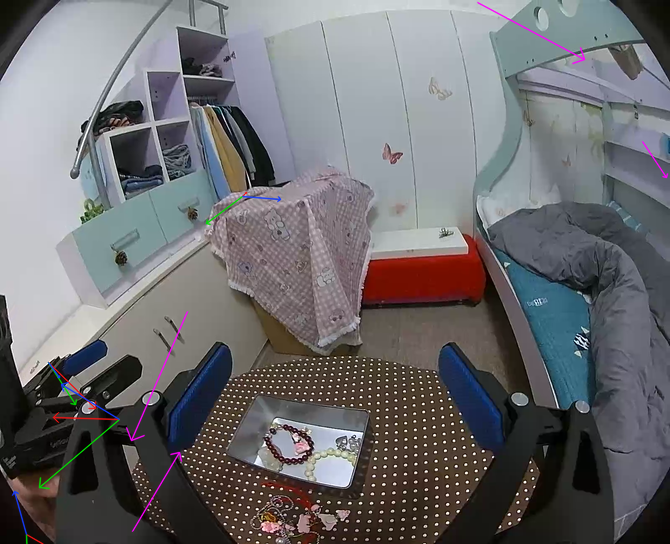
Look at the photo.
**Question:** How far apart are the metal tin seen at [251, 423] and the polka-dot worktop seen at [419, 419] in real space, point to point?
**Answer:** 20.9 cm.

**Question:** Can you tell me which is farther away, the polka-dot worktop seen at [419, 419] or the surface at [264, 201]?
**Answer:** The surface at [264, 201].

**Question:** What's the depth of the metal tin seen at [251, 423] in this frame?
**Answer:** 26.6 cm.

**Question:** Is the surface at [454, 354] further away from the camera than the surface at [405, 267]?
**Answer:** No.

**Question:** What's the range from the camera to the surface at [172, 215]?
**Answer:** 90.5 cm.

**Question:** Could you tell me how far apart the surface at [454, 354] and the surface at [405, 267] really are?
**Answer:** 130.6 cm.

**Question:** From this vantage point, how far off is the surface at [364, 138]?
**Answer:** 137.8 cm.

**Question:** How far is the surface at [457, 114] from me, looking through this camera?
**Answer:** 115.8 cm.

